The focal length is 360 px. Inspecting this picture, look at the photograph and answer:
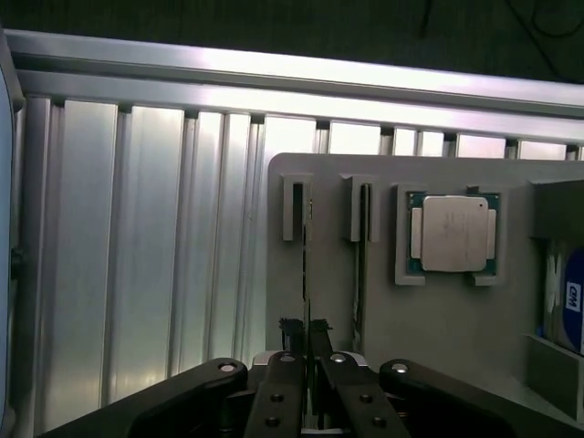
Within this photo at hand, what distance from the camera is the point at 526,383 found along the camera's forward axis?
221 millimetres

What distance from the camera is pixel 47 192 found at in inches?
8.38

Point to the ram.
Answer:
[305,274]

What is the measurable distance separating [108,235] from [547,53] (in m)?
1.369

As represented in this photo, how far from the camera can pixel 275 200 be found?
0.211 metres

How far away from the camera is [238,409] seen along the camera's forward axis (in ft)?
0.322

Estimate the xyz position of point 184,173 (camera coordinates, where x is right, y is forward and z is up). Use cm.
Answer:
(-6.4, 21.7, 3.0)

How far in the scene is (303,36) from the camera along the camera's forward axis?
41.49 inches

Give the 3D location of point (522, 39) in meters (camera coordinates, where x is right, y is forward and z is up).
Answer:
(0.711, 1.093, 0.565)

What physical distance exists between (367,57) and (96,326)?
1.072 m

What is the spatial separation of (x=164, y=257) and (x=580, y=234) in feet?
0.752

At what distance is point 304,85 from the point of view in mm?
219

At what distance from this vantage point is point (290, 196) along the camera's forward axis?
0.193 metres

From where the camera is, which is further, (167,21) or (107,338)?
(167,21)

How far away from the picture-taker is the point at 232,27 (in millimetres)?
1043

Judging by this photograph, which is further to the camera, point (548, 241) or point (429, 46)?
point (429, 46)

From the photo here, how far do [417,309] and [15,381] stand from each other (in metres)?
0.247

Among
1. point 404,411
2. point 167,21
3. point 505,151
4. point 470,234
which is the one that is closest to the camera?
point 404,411
